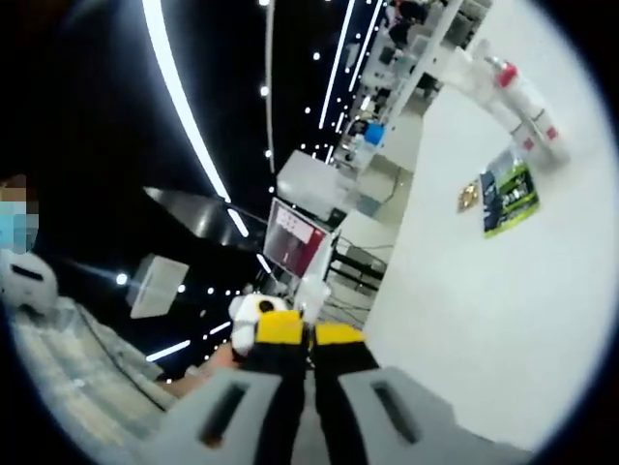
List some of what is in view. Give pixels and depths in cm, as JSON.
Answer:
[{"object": "red-and-white screen", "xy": [295, 242], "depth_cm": 77.0}]

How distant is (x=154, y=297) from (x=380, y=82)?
6.679 meters

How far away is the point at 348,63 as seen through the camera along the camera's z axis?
14.154 ft

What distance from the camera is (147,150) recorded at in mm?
1533

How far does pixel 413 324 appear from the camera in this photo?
311 mm

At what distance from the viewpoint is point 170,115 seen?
5.128 ft

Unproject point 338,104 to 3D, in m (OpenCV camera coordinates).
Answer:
(0.827, -3.707, 5.068)

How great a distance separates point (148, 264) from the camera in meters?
1.904

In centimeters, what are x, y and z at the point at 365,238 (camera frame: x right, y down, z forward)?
(58.8, 8.4, 210.2)

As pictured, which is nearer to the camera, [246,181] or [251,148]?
[251,148]

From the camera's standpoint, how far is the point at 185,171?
2.272 m

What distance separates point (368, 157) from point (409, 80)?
152.7 centimetres

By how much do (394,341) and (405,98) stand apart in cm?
274.2

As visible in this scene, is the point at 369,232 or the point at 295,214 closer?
the point at 295,214

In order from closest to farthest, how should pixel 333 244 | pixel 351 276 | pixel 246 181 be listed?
pixel 333 244 → pixel 351 276 → pixel 246 181

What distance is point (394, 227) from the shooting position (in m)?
2.811

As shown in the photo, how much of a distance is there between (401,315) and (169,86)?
205.4 centimetres

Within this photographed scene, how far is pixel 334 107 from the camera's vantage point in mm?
5088
